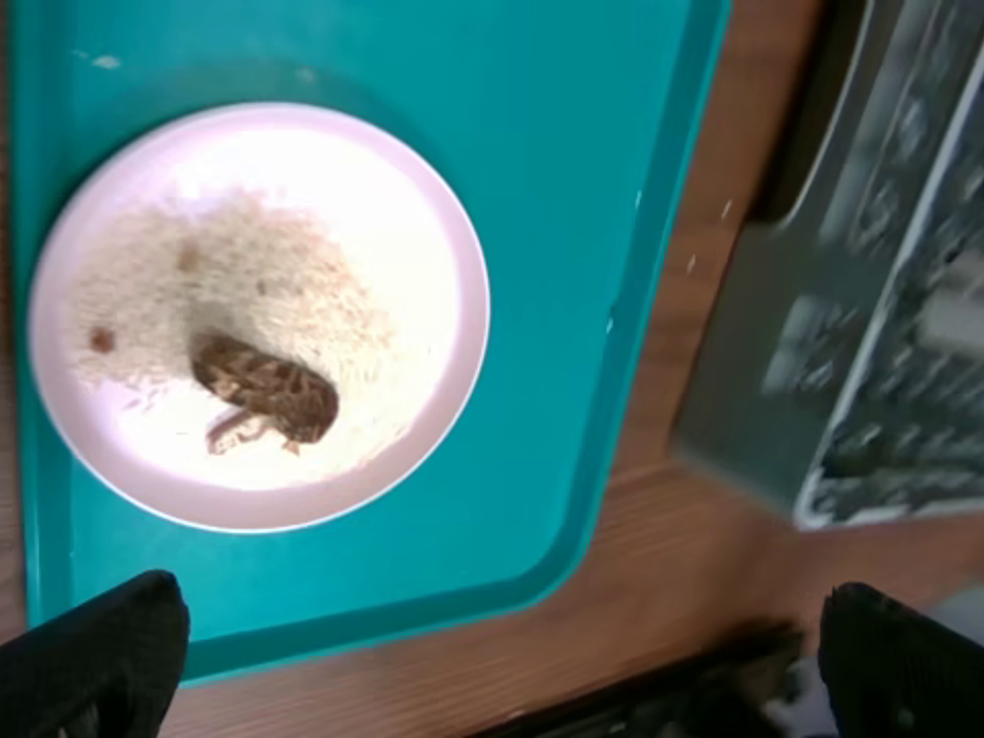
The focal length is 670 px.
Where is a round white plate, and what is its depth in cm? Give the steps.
Pixel: (273, 146)
Edges: (29, 317), (488, 317)
Size in the image = 488 - 29 = 459 px
Actual size: about 18.6 cm
Depth = focal length * actual size / size in the image = 670 * 18.6 / 459 = 27.2 cm
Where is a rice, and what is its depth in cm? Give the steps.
Pixel: (242, 269)
Edges: (74, 282), (421, 406)
Size in the image = sqrt((421 - 74)^2 + (406 - 282)^2) = 368 px
Actual size: about 15.7 cm
Depth = focal length * actual size / size in the image = 670 * 15.7 / 368 = 28.6 cm
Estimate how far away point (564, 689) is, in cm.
50.3
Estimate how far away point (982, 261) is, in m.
0.50
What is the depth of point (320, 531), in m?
0.34
